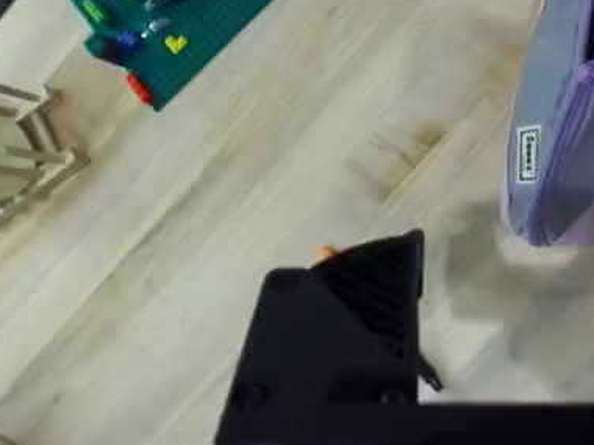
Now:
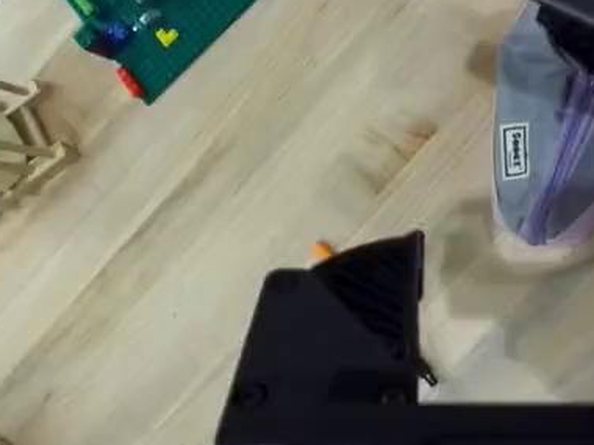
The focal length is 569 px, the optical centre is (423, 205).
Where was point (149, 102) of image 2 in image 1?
[158, 108]
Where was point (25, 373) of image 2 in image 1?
[34, 377]
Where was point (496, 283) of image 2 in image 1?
[502, 288]
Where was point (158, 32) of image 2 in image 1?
[167, 38]
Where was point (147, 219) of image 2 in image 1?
[156, 223]
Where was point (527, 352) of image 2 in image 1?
[532, 356]
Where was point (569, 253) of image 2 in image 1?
[575, 257]
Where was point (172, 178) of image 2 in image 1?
[181, 183]
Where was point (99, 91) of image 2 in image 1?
[108, 97]
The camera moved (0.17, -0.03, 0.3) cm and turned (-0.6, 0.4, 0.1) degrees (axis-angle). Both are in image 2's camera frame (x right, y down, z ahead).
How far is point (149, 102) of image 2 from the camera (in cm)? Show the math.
Match in image 1: (158, 108)
Lens distortion: small
Without the rotation = (158, 108) rotated by (0.6, -0.4, -0.1) degrees = (152, 102)
Disparity in x = 152 − 149 = 3 px, too small to triangulate
Depth by eye ≈ 50.6 cm
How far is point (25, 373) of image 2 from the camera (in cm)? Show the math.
Match in image 1: (34, 377)
Lens distortion: small
Without the rotation = (34, 377) rotated by (0.6, -0.4, -0.1) degrees = (30, 372)
Disparity in x = 30 − 25 = 5 px, too small to triangulate
Depth by eye ≈ 51.9 cm
